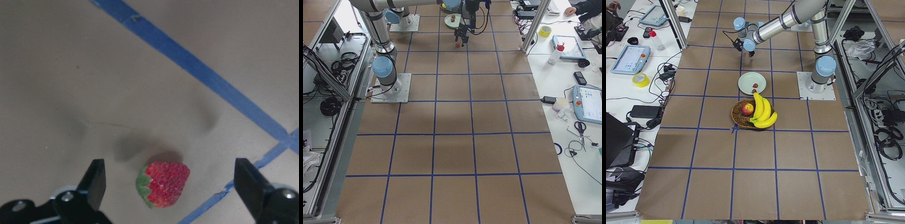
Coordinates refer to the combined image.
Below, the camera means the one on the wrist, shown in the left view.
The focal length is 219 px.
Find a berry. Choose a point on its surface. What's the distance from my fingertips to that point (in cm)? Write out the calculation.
Where the fingertips would meet: at (168, 164), depth ≈ 15.9 cm
Berry: at (162, 184), depth ≈ 14.3 cm
Forward = object depth - fingertip depth = 14.3 - 15.9 = -1.6 cm
Right of the fingertips ≈ -0.5 cm
Down from the fingertips ≈ 0.9 cm
Straight-line distance = sqrt(forward^2 + right^2 + down^2) = sqrt((-1.6)^2 + (-0.5)^2 + 0.9^2) = 1.9 cm
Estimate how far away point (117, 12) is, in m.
0.113
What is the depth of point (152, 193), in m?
0.143
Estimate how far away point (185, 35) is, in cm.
12.0
